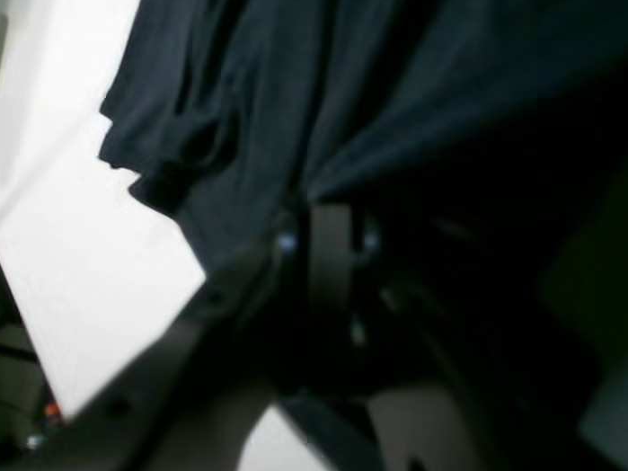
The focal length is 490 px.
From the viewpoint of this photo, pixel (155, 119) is 35 cm away.
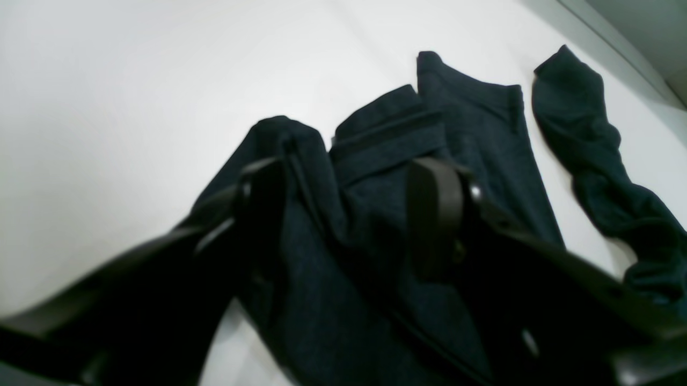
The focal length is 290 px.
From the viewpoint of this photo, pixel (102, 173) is 12 cm away.
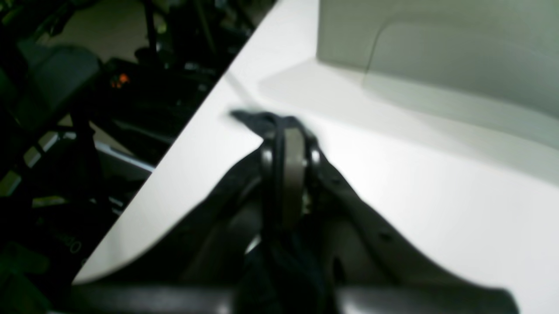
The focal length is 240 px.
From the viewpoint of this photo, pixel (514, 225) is 29 cm away.
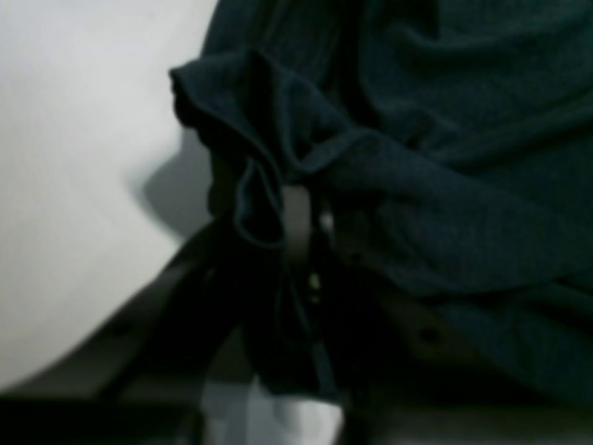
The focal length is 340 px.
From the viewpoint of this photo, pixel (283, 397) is 11 cm away.
